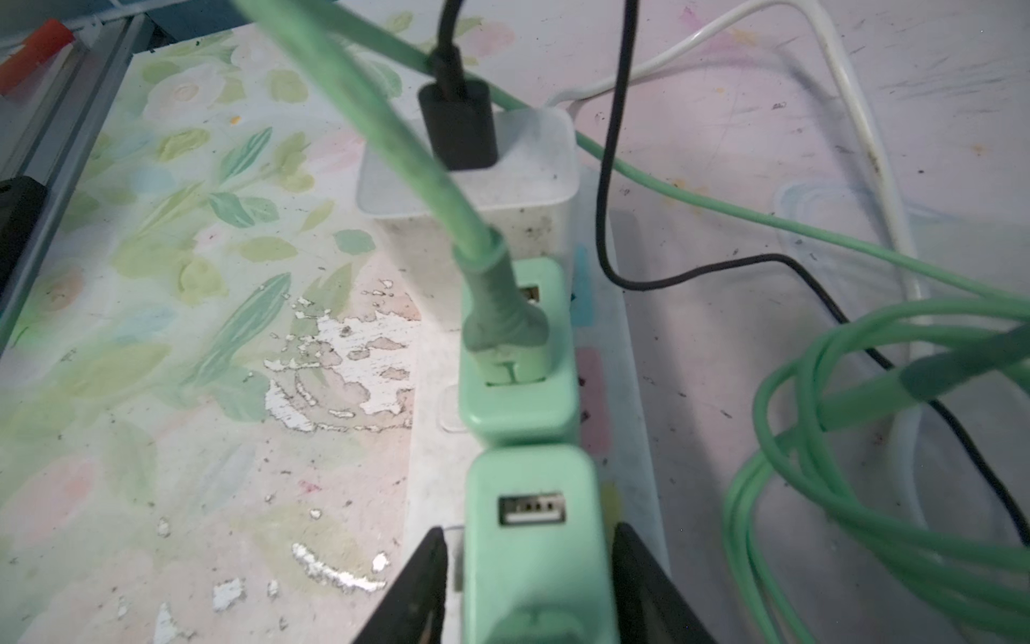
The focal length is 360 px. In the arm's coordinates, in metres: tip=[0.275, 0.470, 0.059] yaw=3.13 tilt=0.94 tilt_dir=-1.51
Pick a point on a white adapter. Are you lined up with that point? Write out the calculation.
White adapter: at (473, 178)
Where the gripper would land if lowered straight down: (519, 544)
Gap right in the picture: about -0.007 m
Gap up in the picture: about 0.072 m
Picture right, in the arm's axes = (cos(yaw), sin(yaw)) = (cos(3.13), sin(3.13)) = (-1.000, 0.012)
Picture up, in the arm's axes = (-sin(yaw), cos(yaw)) = (-0.012, -1.000)
Move = gap right * picture right + gap up * picture up = -0.007 * (-1.000, 0.012) + 0.072 * (-0.012, -1.000) = (0.006, -0.072) m
New position = tip + move = (0.275, 0.470) + (0.006, -0.072) = (0.281, 0.398) m
Length of the move = sqrt(0.006^2 + (-0.072)^2) = 0.072 m
Lined up (within 0.02 m)? 0.072 >= 0.02, so no
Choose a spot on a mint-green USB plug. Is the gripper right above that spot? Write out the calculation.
Mint-green USB plug: at (535, 551)
Where the gripper would land if lowered straight down: (519, 544)
Gap right in the picture: about 0.006 m
Gap up in the picture: about -0.001 m
Picture right, in the arm's axes = (cos(yaw), sin(yaw)) = (cos(3.13), sin(3.13)) = (-1.000, 0.012)
Picture up, in the arm's axes = (-sin(yaw), cos(yaw)) = (-0.012, -1.000)
Move = gap right * picture right + gap up * picture up = 0.006 * (-1.000, 0.012) + (-0.001) * (-0.012, -1.000) = (-0.006, 0.001) m
New position = tip + move = (0.275, 0.470) + (-0.006, 0.001) = (0.269, 0.471) m
Length of the move = sqrt((-0.006)^2 + 0.001^2) = 0.006 m
Lined up (within 0.02 m)? 0.006 < 0.02, so yes
